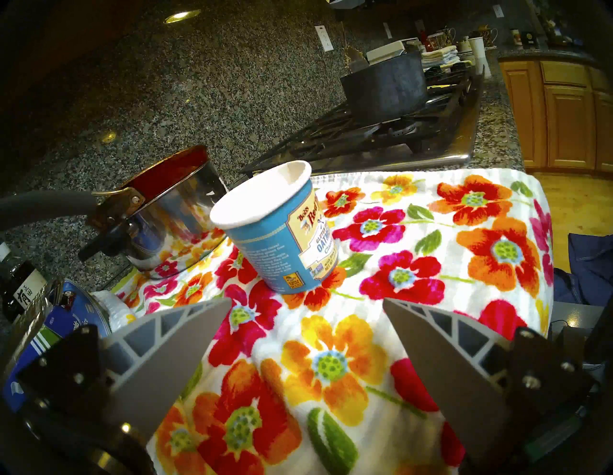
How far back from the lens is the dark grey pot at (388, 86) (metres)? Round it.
0.35 metres.

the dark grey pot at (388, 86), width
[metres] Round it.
0.09 metres.

